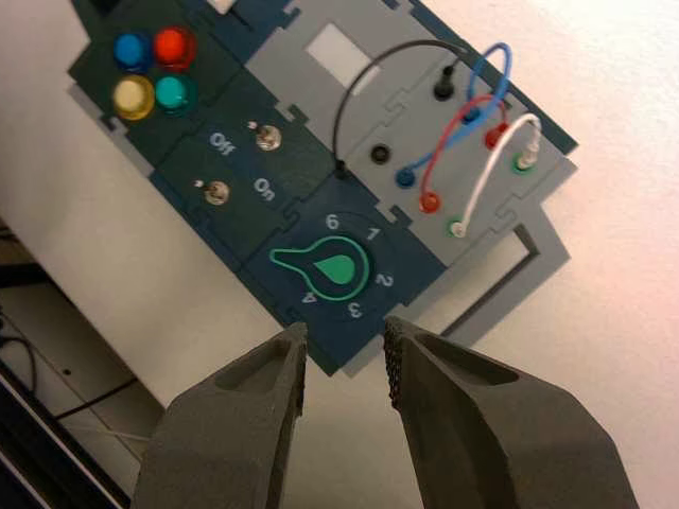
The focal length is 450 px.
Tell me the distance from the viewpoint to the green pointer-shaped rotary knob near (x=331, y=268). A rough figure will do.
Roughly 29 cm.
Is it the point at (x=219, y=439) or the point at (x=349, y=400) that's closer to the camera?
The point at (x=219, y=439).
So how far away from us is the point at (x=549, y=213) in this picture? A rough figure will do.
Roughly 37 cm.
